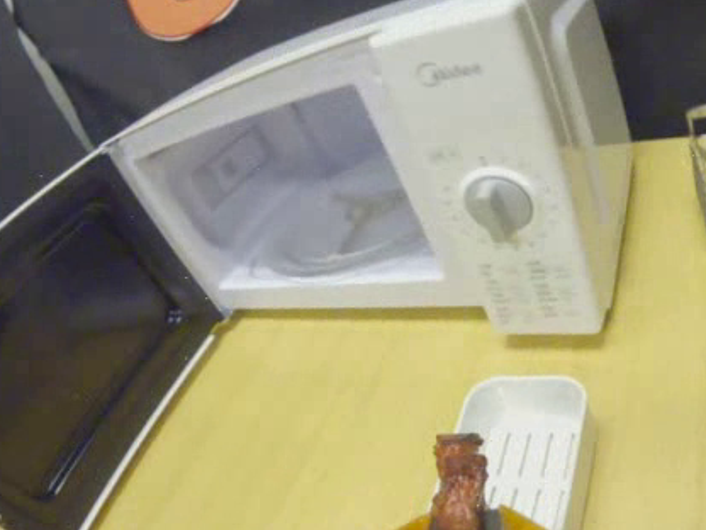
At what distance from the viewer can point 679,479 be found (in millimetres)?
228

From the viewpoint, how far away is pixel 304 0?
28.71 inches

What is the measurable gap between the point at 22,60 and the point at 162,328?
2.395ft

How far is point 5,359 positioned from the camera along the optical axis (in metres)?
0.366

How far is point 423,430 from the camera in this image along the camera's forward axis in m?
0.345

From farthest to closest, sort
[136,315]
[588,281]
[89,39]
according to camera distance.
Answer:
[89,39] → [136,315] → [588,281]

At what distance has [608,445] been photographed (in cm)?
27.0

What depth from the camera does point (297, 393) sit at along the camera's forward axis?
43.3 cm

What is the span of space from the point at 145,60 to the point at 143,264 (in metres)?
0.569

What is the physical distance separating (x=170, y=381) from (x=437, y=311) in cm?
27.3

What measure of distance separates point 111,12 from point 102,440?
2.666 ft

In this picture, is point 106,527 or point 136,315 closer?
point 106,527

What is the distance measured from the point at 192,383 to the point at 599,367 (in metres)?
0.380

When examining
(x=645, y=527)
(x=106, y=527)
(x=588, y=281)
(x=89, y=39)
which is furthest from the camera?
(x=89, y=39)

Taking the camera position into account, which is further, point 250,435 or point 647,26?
point 647,26

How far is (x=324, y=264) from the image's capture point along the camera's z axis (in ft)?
1.681

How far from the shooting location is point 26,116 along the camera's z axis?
2.843 ft

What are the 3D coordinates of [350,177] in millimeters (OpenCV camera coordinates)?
(-5, -119, 643)

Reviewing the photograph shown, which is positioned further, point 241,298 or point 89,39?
point 89,39

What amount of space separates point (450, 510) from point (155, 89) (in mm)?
964

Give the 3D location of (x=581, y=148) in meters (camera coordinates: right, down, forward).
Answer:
(0.136, -0.083, 0.301)

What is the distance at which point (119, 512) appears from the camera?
0.396 metres

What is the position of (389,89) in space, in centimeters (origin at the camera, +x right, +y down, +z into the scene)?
(1.7, -10.8, 27.9)
